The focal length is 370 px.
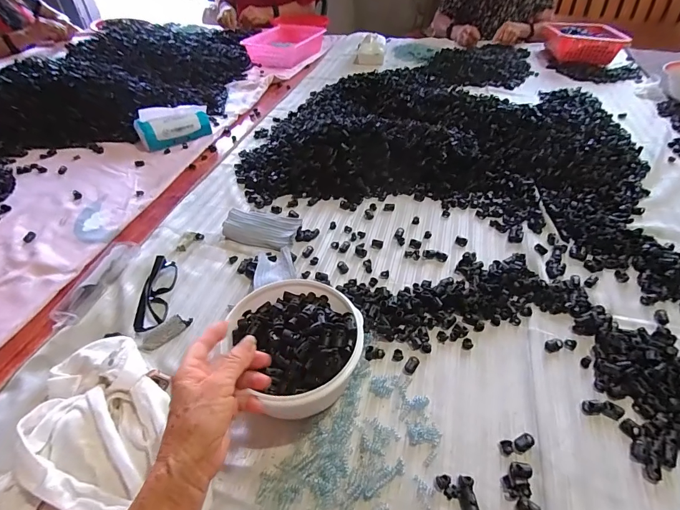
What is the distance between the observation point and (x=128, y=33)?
1204 millimetres

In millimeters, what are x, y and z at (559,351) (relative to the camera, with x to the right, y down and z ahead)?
(283, 125, 478)

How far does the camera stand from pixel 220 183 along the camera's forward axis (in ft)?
2.61

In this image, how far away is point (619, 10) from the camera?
1.86 metres

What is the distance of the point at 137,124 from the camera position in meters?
0.91

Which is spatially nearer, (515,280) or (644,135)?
(515,280)

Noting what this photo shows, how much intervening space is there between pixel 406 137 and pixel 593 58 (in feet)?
2.53

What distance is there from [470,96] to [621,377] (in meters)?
0.65

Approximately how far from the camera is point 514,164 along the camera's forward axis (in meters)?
0.74

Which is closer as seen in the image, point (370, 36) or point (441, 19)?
point (370, 36)

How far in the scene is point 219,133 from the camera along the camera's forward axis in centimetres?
96.3

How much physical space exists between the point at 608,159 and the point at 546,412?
553 mm

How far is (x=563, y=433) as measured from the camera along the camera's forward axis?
1.325 feet

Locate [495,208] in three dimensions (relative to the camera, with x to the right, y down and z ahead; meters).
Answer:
(0.287, -0.086, 0.682)

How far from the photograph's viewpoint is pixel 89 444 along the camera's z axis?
38.8 cm

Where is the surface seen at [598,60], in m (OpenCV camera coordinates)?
(0.760, -0.571, 1.087)

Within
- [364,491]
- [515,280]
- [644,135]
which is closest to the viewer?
[364,491]

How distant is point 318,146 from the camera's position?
0.76 metres

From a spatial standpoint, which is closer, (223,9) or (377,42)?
(377,42)

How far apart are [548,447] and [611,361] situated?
0.15m

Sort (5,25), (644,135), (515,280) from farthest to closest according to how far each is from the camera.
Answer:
(5,25)
(644,135)
(515,280)

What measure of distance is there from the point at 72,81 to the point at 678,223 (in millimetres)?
1456

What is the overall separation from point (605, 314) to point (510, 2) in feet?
4.46
